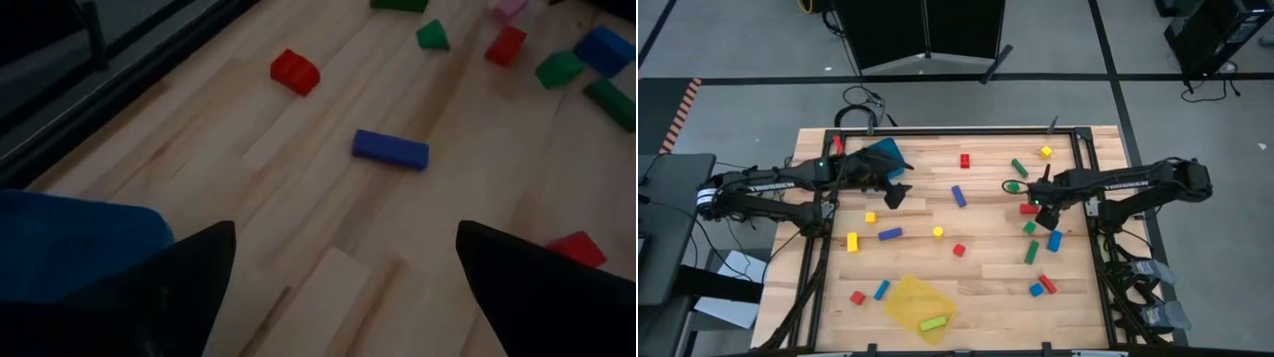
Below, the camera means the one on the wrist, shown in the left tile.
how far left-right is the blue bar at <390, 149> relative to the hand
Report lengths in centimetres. 5.8cm to the right
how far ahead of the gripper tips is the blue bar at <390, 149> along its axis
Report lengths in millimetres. 213mm
